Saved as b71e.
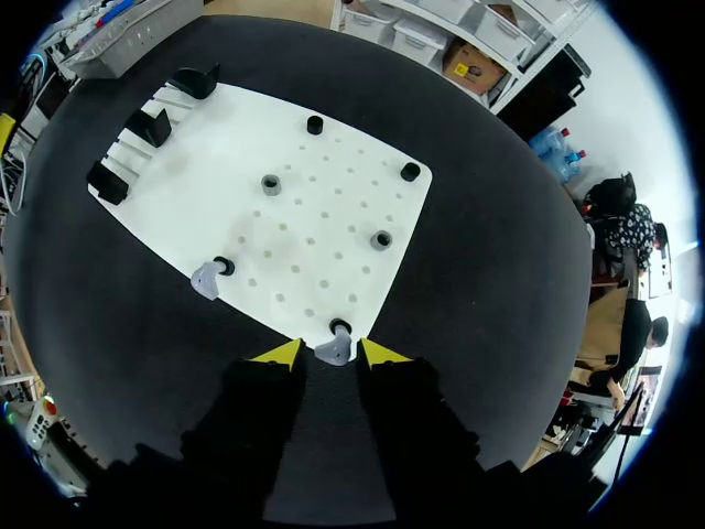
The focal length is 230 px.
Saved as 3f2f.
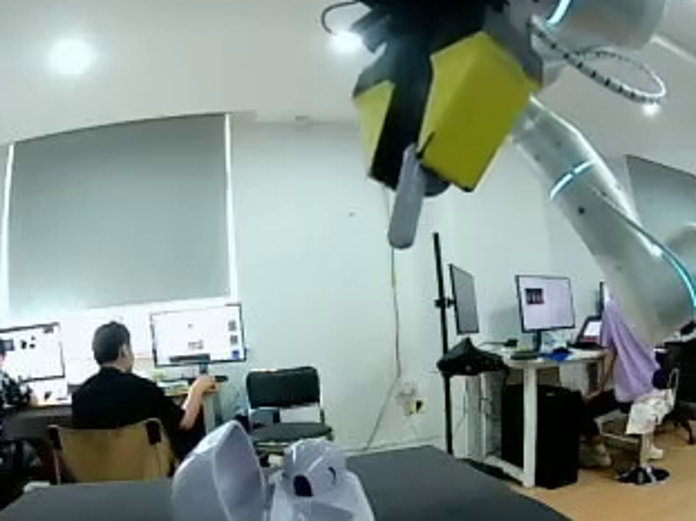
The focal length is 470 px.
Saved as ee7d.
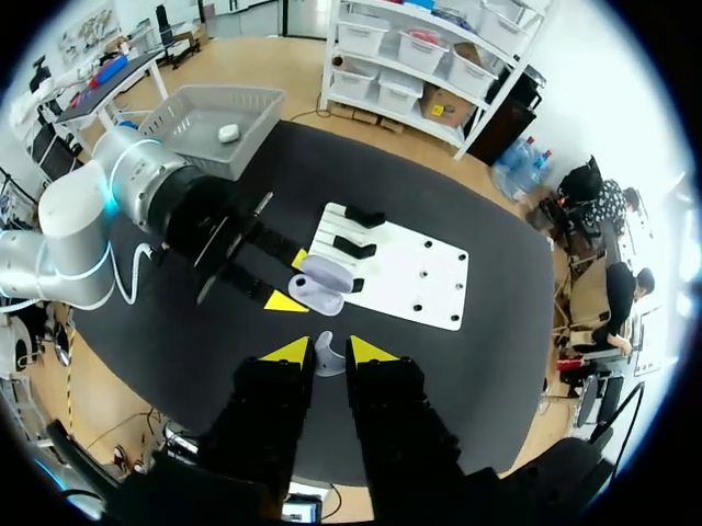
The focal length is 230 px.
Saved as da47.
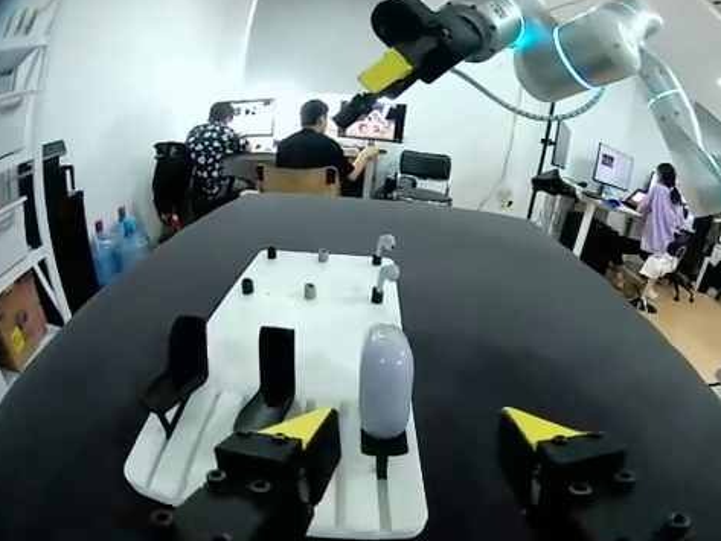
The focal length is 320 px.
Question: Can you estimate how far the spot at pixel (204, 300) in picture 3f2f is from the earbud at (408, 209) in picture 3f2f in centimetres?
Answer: 286 cm

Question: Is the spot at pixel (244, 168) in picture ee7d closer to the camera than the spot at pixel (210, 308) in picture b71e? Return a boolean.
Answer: false

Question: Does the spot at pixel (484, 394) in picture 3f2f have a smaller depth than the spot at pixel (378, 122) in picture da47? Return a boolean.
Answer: false

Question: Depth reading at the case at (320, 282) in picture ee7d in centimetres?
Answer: 19 cm

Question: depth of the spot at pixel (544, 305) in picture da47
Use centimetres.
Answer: 31 cm

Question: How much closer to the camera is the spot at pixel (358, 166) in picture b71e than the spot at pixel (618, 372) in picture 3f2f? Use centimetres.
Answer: 207 cm

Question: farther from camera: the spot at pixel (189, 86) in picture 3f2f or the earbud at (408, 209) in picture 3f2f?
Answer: the spot at pixel (189, 86) in picture 3f2f

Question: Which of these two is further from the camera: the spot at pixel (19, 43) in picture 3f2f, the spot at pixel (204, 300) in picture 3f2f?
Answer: the spot at pixel (204, 300) in picture 3f2f

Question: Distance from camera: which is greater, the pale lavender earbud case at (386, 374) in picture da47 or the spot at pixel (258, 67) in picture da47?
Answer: the spot at pixel (258, 67) in picture da47

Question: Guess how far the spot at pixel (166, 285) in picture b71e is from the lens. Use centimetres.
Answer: 13 cm

